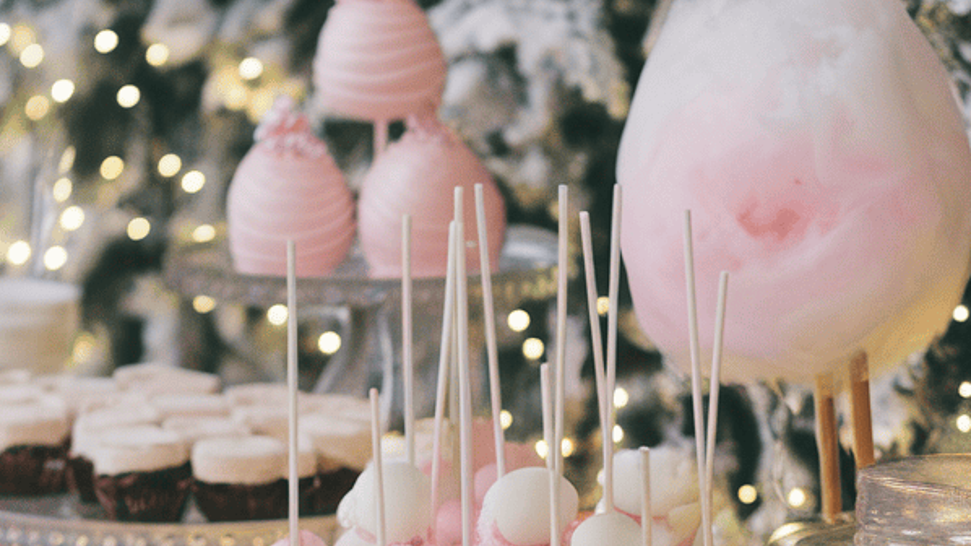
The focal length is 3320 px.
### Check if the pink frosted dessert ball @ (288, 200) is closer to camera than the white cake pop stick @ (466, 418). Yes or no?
no

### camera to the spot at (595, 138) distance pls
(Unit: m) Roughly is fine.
1.9 m

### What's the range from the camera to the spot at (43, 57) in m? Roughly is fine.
2.2 m

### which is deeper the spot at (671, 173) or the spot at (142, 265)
the spot at (142, 265)

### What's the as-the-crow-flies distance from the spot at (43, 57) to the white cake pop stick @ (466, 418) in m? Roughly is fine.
0.9 m

